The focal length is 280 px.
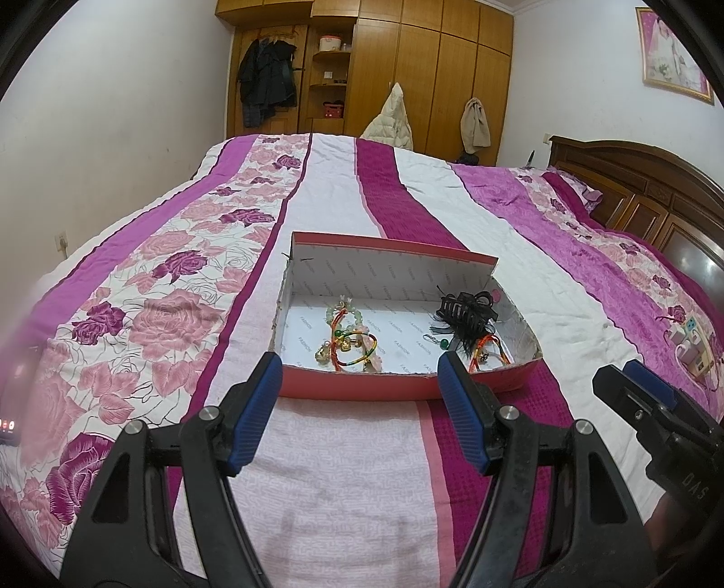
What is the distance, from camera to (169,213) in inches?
21.91

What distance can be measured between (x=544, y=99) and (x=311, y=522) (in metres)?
2.751

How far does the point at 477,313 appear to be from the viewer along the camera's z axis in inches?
12.13

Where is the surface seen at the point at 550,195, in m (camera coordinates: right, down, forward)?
(1.045, -0.500, 1.175)

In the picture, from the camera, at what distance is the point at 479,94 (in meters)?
2.041

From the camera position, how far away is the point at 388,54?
183.4 centimetres

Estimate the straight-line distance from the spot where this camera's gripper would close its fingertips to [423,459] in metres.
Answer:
0.133

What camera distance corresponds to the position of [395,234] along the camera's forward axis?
21.76 inches

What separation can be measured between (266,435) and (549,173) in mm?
1908

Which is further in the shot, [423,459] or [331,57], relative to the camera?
[331,57]

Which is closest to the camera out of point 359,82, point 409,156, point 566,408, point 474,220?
point 566,408

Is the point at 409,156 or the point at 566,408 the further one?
the point at 409,156

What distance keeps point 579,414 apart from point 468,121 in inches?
107.09

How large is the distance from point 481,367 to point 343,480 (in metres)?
0.197

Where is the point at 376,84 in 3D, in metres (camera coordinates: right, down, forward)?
(0.174, -1.835, 2.010)

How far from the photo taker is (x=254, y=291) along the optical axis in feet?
1.118

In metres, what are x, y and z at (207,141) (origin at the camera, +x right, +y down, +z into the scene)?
(-1.526, -1.496, 2.256)

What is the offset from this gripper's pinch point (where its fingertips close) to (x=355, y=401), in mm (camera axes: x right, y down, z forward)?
(-1, 66, 104)

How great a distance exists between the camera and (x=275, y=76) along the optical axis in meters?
2.165

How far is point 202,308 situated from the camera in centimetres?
29.9

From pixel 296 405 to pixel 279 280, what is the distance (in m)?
0.195

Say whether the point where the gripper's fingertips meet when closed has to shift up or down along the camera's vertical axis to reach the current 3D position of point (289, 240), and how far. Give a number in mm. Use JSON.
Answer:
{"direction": "up", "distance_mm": 119}

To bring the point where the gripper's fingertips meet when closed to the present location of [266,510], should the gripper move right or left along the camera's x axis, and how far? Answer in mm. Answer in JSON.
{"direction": "left", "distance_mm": 64}

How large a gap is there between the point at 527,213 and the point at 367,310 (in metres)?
1.032

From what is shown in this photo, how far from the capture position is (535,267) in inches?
20.94

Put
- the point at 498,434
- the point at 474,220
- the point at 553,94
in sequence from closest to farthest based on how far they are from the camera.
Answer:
the point at 498,434
the point at 474,220
the point at 553,94

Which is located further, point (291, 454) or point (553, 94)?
point (553, 94)
